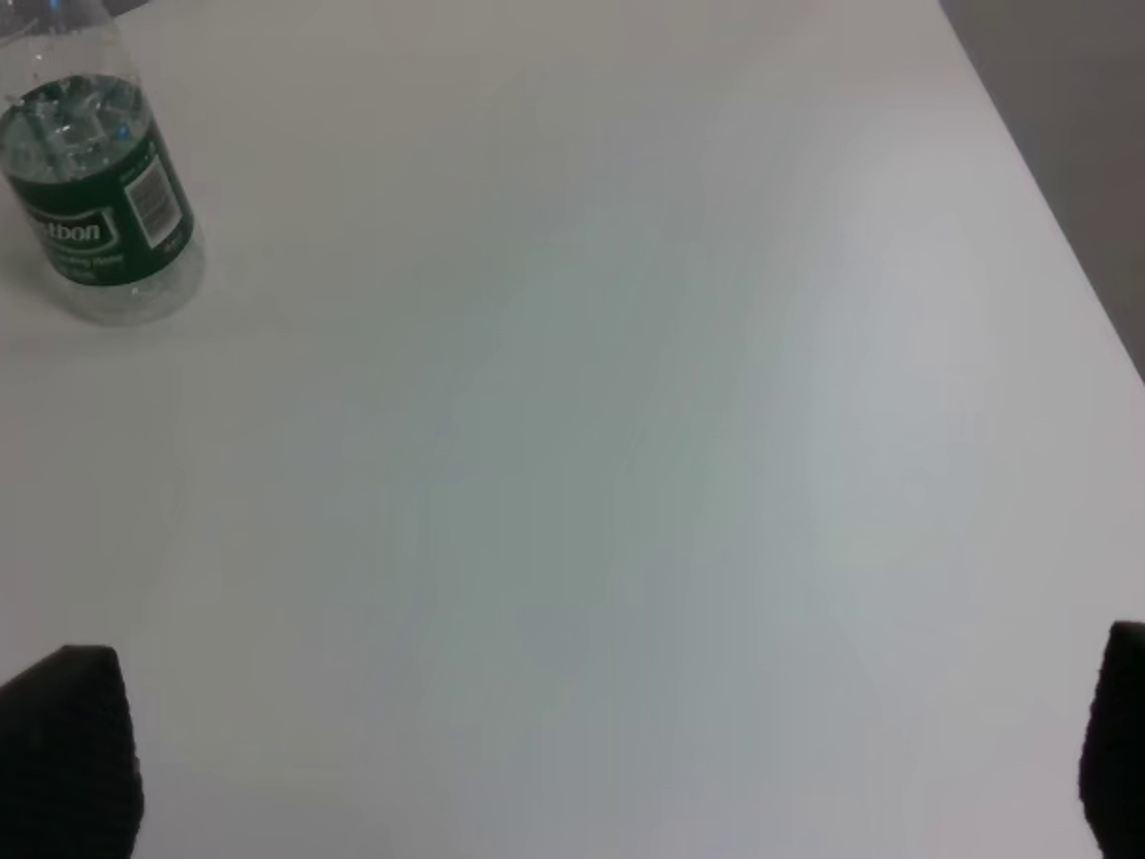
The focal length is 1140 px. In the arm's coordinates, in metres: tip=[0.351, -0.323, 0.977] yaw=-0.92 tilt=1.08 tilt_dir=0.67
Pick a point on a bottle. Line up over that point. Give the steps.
Bottle: pixel (69, 123)
Spot straight below the gripper: below the image
Offset right in the image ≈ -0.182 m
Offset up in the image ≈ 0.289 m
Image right, in the arm's axes = (cos(yaw), sin(yaw)) = (cos(-0.92), sin(-0.92)) = (0.606, -0.796)
Image up, in the arm's axes = (-sin(yaw), cos(yaw)) = (0.796, 0.606)
Move = offset right · image right + offset up · image up = -0.182 · (0.606, -0.796) + 0.289 · (0.796, 0.606) = (0.120, 0.320) m
New position = tip + move = (0.351, -0.323) + (0.120, 0.320) = (0.471, -0.003) m
Distance to move = √(0.120² + 0.320²) = 0.342 m
Lined up already (within 0.02 m)? 0.342 ≥ 0.02, so no
